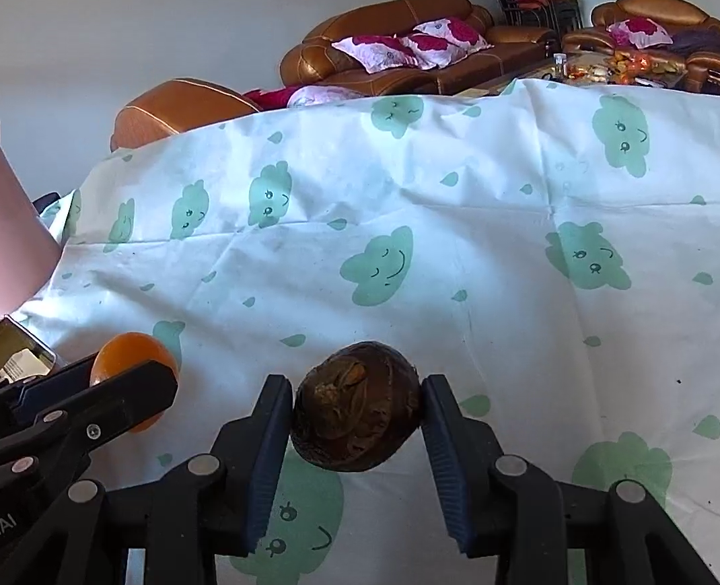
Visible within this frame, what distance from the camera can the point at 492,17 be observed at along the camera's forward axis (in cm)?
316.5

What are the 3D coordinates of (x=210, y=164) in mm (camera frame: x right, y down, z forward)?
(-144, -122, 365)

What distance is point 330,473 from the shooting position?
151mm

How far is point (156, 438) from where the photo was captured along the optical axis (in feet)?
0.59

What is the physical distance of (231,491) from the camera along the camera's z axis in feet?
0.24

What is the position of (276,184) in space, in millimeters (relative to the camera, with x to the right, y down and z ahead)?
(-68, -88, 328)

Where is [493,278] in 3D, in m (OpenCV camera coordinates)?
(0.068, -0.007, 0.203)

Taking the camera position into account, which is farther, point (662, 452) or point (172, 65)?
point (172, 65)

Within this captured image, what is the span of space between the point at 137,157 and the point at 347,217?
0.28 metres

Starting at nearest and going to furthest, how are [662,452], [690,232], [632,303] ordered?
1. [662,452]
2. [632,303]
3. [690,232]

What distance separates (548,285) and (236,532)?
179mm

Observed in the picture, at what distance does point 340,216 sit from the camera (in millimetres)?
301

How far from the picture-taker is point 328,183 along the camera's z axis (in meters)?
0.32

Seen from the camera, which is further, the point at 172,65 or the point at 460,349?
the point at 172,65

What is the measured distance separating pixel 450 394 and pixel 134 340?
0.11 meters

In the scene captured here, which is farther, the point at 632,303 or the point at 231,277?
the point at 231,277

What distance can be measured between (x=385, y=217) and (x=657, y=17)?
3.71 metres

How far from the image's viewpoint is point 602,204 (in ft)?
0.78

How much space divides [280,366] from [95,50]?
246.8 cm

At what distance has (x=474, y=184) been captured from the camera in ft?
0.90

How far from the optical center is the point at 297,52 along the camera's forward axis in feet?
7.53

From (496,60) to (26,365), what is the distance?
2860mm

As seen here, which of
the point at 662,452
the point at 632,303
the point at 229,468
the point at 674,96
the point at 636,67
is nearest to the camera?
the point at 229,468
